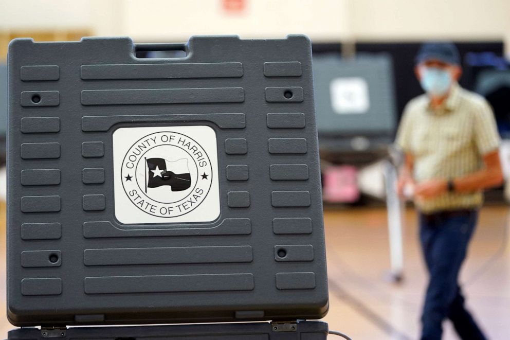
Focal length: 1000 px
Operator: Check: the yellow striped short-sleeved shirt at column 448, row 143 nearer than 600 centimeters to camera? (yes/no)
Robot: yes
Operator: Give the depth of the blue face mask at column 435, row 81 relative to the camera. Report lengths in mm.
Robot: 3882 millimeters
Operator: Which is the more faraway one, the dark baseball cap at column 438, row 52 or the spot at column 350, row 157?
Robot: the spot at column 350, row 157
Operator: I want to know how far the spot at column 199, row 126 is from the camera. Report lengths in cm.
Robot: 220.9 centimeters
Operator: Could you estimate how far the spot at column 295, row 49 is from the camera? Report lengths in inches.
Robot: 87.9 inches
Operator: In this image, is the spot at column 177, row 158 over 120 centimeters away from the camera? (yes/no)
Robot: yes
